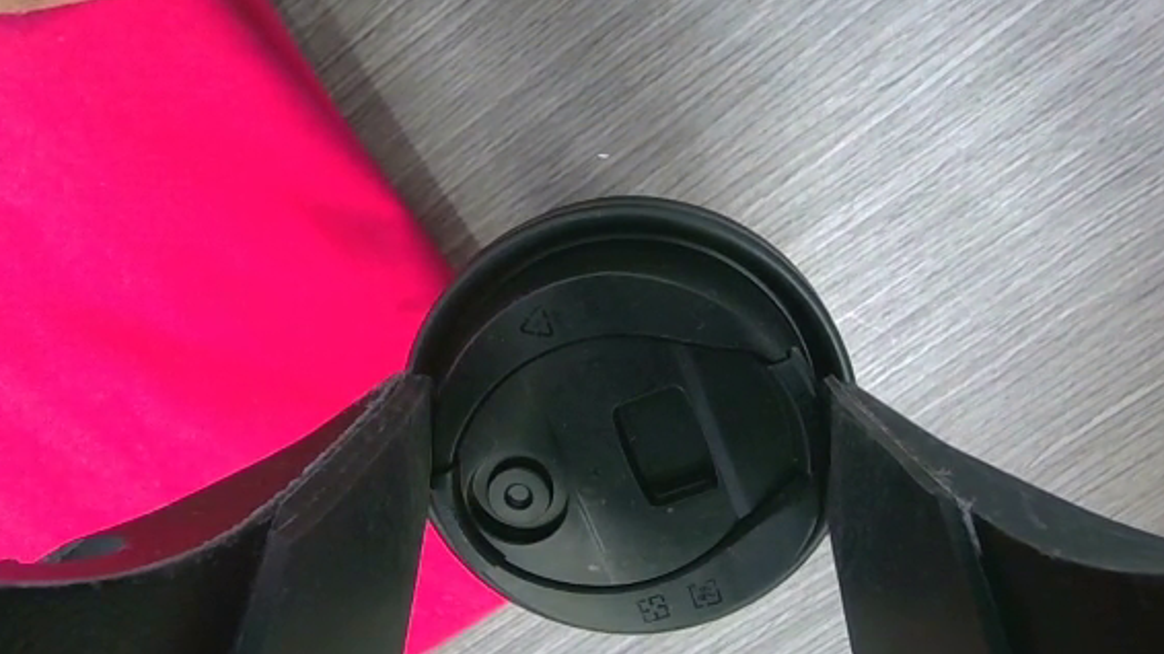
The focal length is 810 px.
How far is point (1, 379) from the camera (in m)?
0.227
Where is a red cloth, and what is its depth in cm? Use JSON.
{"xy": [212, 272], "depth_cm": 22.0}
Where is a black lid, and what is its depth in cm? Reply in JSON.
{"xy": [628, 358], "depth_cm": 13.9}
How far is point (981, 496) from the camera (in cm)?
8.9
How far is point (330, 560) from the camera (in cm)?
9.5
